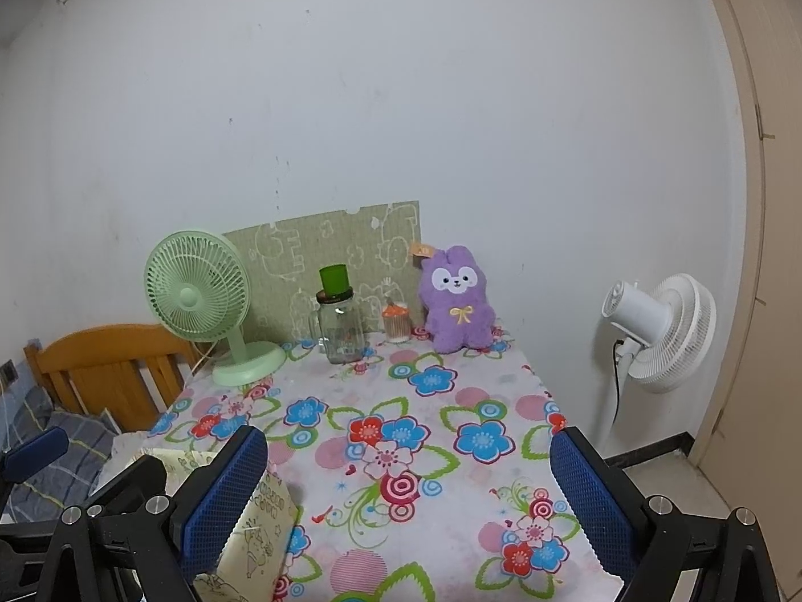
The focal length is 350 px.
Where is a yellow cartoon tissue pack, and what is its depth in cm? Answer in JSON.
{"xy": [237, 589], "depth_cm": 20.2}
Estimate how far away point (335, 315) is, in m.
0.651
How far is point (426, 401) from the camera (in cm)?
54.2
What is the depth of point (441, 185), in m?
0.695
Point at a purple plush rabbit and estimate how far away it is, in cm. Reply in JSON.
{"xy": [453, 283], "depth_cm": 68.0}
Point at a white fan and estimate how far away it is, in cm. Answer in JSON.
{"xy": [668, 327], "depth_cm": 61.7}
